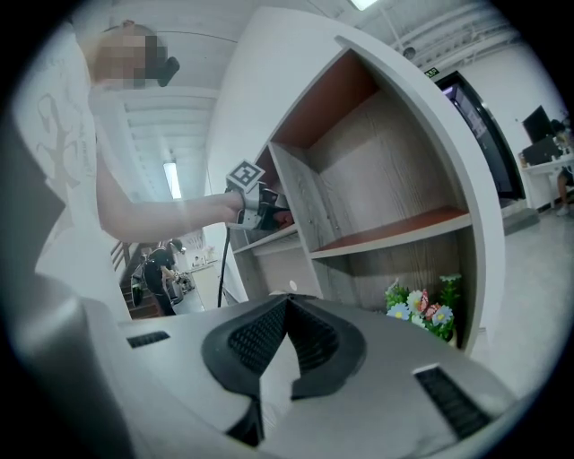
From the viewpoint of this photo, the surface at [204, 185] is 2.302 metres away.
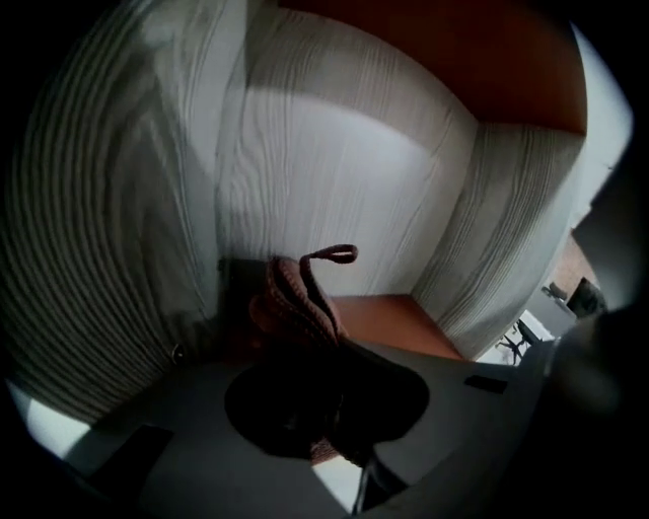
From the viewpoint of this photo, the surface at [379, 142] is 0.109 metres away.
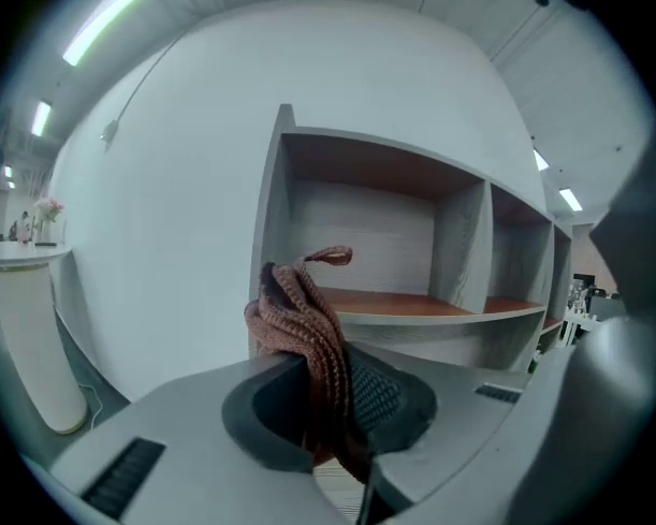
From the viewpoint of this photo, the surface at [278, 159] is 0.172 metres away.
